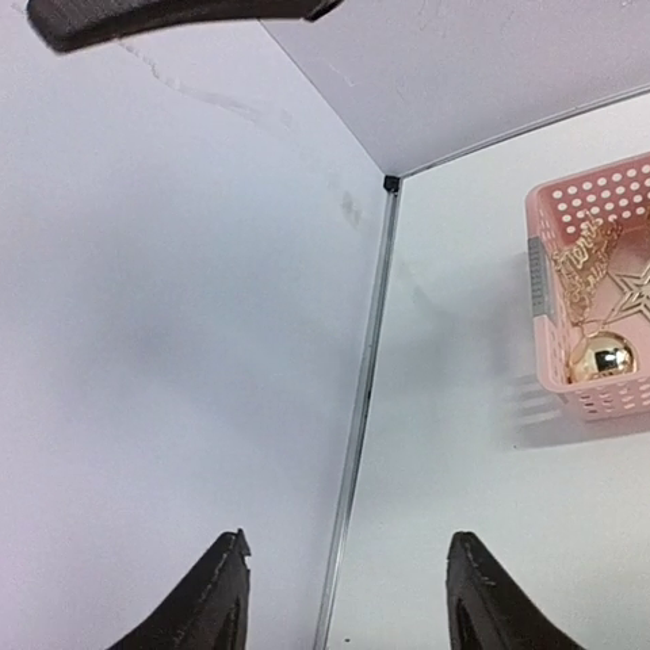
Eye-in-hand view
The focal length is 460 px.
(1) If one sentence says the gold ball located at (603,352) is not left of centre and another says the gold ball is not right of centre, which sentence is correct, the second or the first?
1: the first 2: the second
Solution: 1: the first
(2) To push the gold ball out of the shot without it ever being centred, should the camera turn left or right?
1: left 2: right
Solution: 1: left
